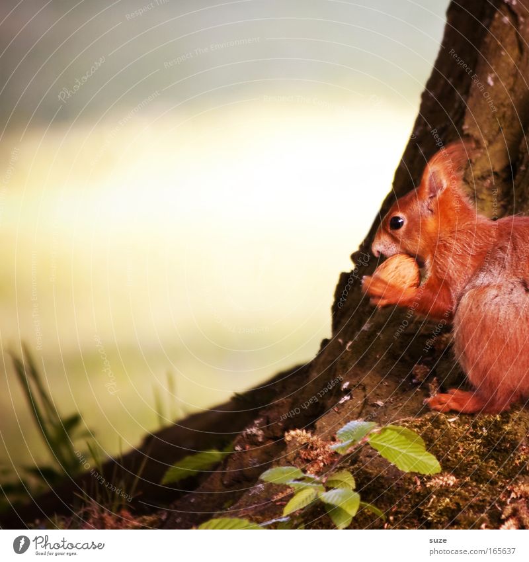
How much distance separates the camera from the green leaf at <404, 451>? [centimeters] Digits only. 59.4
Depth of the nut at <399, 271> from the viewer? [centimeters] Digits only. 64.5
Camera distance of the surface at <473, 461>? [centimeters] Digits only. 61.2
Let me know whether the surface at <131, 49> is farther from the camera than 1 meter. no
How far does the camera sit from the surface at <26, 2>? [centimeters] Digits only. 66.6
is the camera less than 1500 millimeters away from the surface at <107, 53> yes
